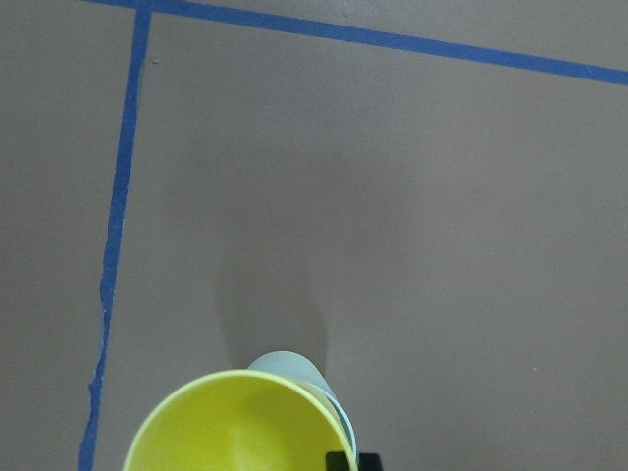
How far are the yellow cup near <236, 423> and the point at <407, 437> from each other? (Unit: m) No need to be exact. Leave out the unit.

0.16

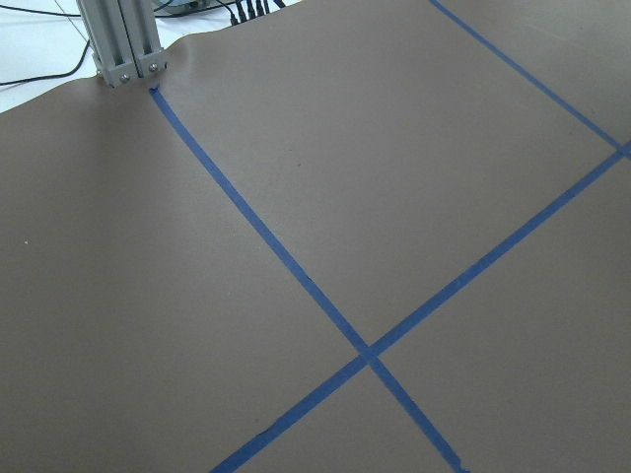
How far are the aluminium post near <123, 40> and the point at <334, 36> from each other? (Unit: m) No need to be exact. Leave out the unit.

0.25

